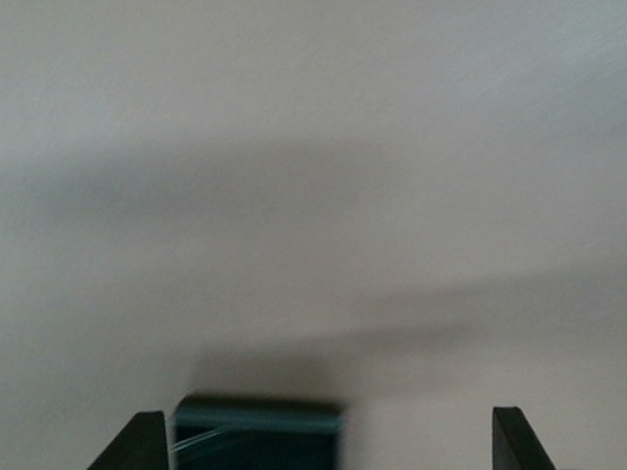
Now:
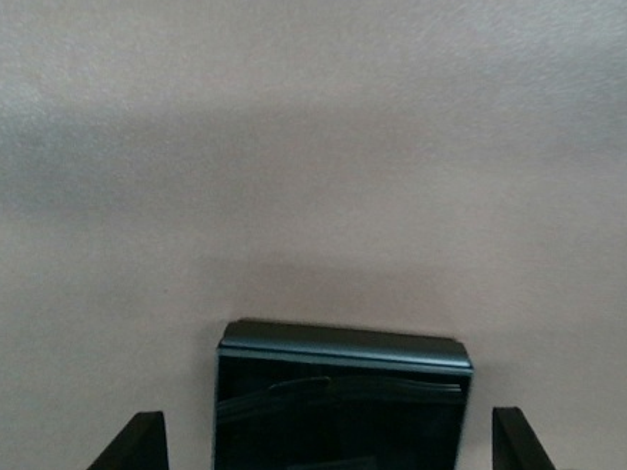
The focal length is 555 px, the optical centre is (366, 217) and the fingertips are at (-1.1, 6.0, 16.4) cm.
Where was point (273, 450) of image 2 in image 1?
out of view
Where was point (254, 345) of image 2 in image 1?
[201, 415]
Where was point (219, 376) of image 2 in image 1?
[175, 432]
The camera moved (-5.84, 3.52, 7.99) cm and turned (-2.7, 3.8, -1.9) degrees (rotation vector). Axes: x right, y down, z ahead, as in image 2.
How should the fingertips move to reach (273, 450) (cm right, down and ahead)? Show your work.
Same point in image 1: out of view, so can't triangulate
Depth by eye ≈ 15.8 cm
Right of the camera = (x − centre x) × depth / focal length = (273 − 366) × 15.8 / 555 = -2.6 cm
Down from the camera = (y − centre y) × depth / focal length = (450 − 217) × 15.8 / 555 = 6.6 cm
Offset = (right, down, depth) − fingertips = (-2.6, 6.6, 15.8) − (-1.1, 6.0, 16.4) = (-1.5, 0.6, -0.6) cm
Between the fingers? yes
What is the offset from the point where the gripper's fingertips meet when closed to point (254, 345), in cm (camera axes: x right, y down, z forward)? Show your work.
Same point in image 1: (201, 415)
Lens distortion: small
With the camera's turn undone = (201, 415) rotated by (2.7, -3.8, 1.9) degrees = (157, 384)
Parallax in x = 157 − 254 = -97 px
Pixels from centre = 157 − 366 = -209 px
Depth = (focal length × move right − pixels from centre × move ahead) / parallax = (555 × (-5.84) − (-209) × 7.99) / (-97) = (-3241.2 − (-1669.91)) / (-97) = -1571.29 / (-97) = 16.2 cm
Right of the camera = (x − centre x) × depth / focal length = (254 − 366) × 16.2 / 555 = -3.3 cm
Down from the camera = (y − centre y) × depth / focal length = (345 − 217) × 16.2 / 555 = 3.7 cm
Offset = (right, down, depth) − fingertips = (-3.3, 3.7, 16.2) − (-1.1, 6.0, 16.4) = (-2.2, -2.3, -0.2) cm
Between the fingers? no
